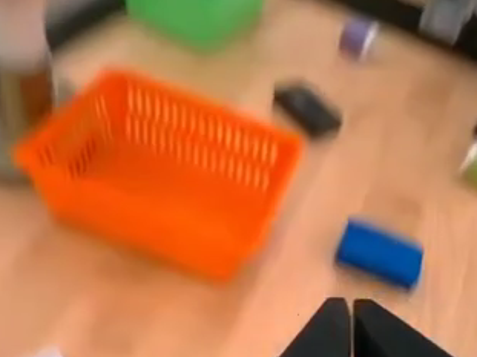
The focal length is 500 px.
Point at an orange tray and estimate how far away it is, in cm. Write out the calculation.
Location: (157, 169)
Edges: (122, 243), (182, 90)
Size in the image = √((182 − 122)² + (243 − 90)²) = 164 px
Physical size ≈ 11.6 cm
Depth = focal length × physical size ÷ size in the image = 500 × 11.6 ÷ 164 = 35.4 cm
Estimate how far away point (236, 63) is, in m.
0.489
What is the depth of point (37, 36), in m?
0.292
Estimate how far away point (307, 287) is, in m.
0.343
